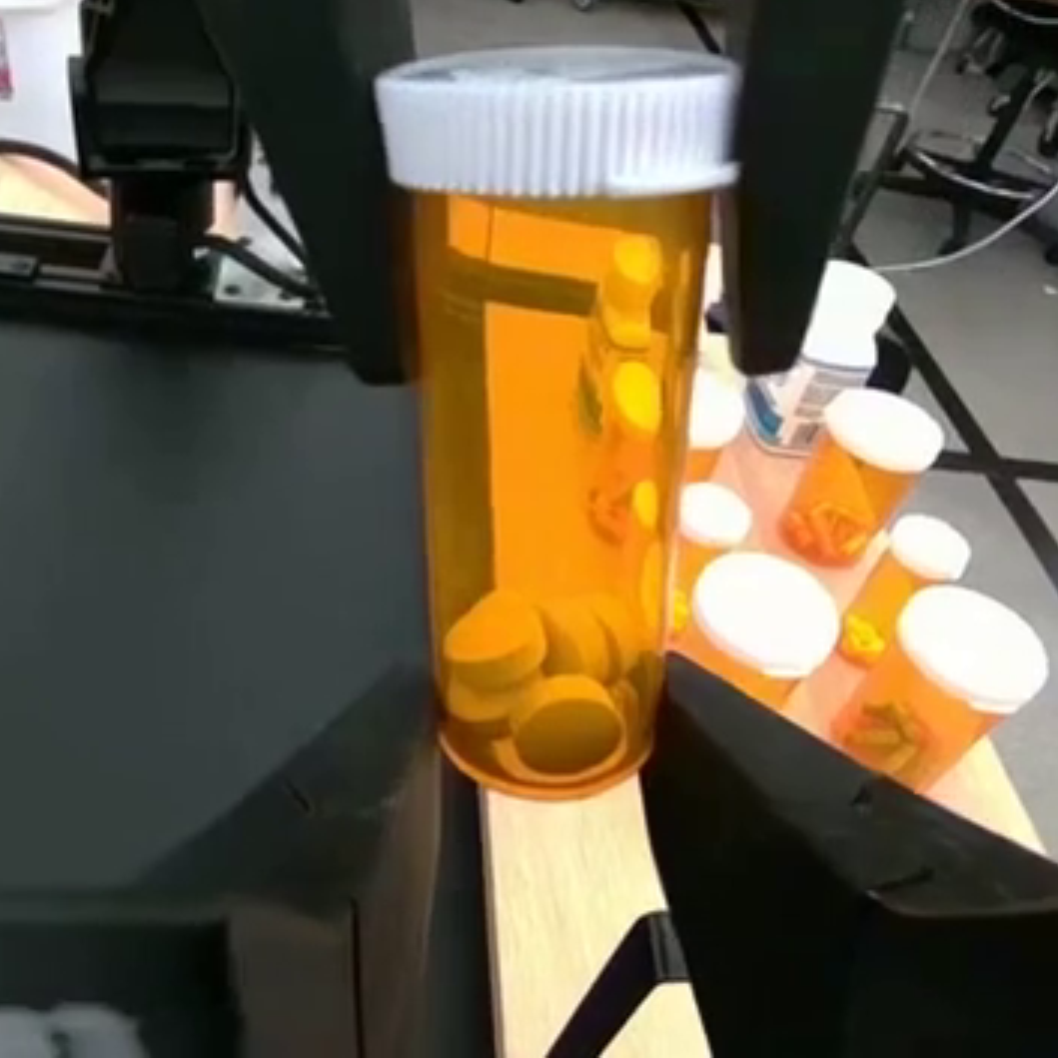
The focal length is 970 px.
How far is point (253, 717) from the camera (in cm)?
37.4
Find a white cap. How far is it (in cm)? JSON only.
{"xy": [531, 118], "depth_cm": 6.3}
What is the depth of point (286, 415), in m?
0.50
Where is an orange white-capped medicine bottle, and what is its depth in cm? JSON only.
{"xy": [924, 558], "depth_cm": 34.0}
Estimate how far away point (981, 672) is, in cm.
29.8
